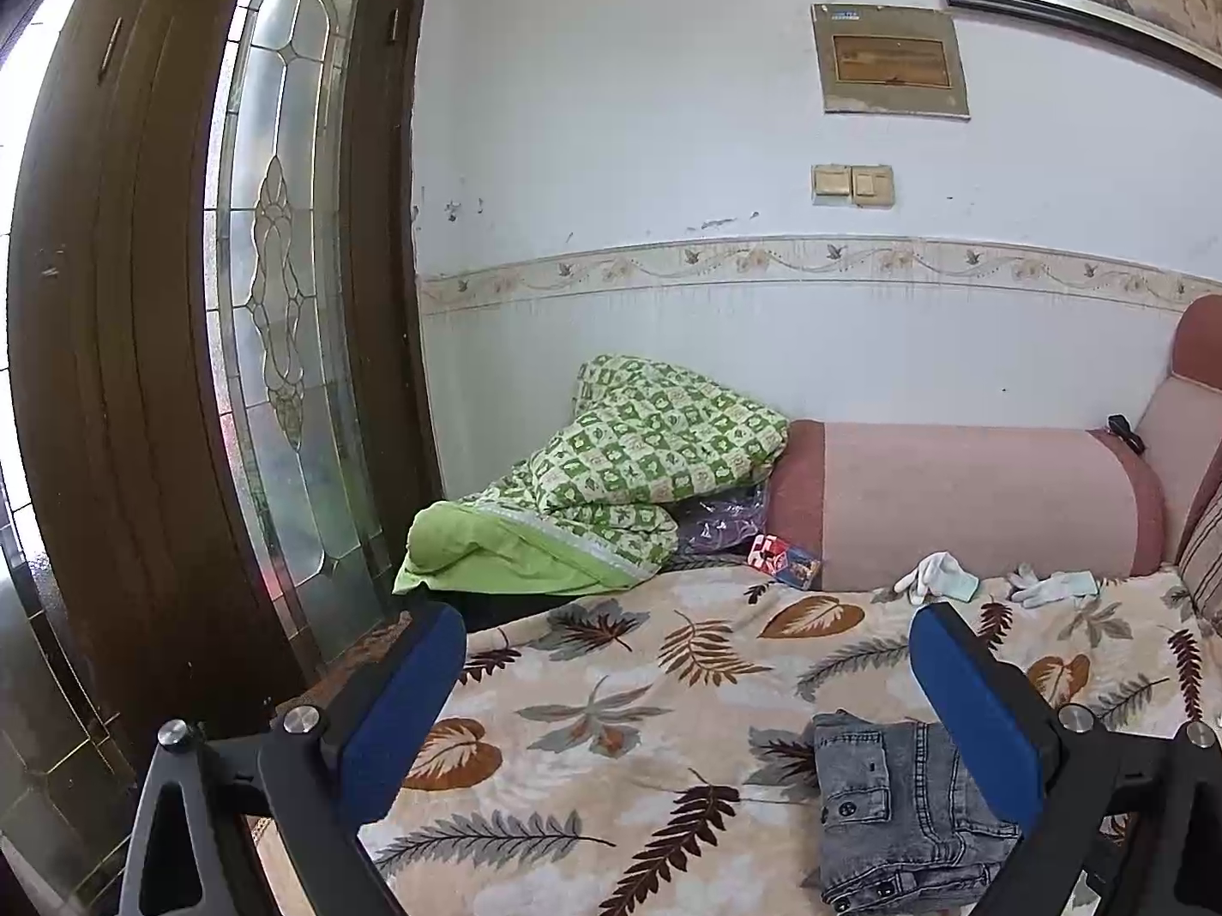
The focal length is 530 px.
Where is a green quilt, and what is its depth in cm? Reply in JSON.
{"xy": [579, 521], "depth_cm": 79.4}
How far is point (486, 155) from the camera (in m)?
1.099
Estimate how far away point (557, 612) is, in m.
0.732
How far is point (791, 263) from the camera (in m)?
1.026
